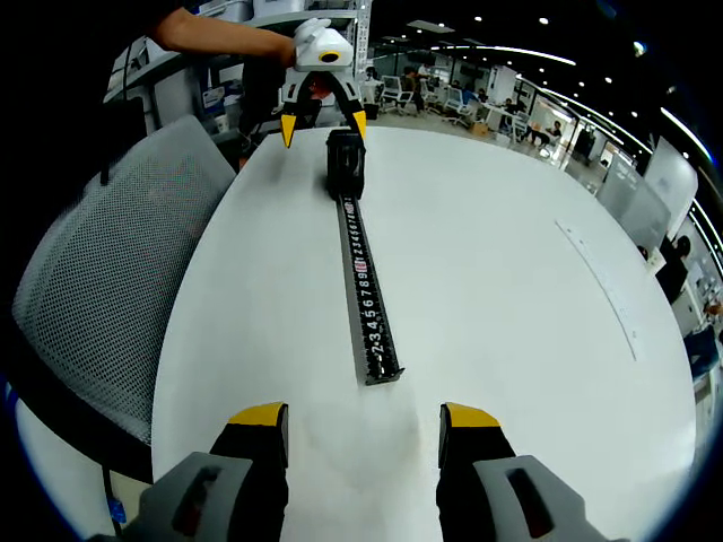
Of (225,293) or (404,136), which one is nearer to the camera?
(225,293)

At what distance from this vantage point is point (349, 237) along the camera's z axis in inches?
9.12

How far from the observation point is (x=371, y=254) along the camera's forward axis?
0.217 m

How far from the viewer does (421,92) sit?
3276 mm

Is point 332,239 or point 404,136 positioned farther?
point 404,136

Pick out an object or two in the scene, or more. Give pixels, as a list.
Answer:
- grey mesh chair [90, 294]

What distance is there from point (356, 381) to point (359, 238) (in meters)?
0.133

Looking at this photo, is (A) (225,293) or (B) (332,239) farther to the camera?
(B) (332,239)

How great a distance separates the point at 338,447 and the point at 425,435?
6.0cm

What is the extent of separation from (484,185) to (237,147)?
1042 mm

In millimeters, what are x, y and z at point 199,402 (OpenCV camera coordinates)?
(-126, 88, 134)

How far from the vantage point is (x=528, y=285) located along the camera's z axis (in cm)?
23.2

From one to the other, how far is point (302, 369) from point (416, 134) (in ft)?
1.969

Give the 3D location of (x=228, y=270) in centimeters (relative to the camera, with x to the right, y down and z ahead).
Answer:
(-13.7, -1.7, 21.2)

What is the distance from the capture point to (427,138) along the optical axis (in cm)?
50.6

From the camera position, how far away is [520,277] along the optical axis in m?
0.237

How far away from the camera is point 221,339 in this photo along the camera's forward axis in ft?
0.551

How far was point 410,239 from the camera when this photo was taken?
0.833ft
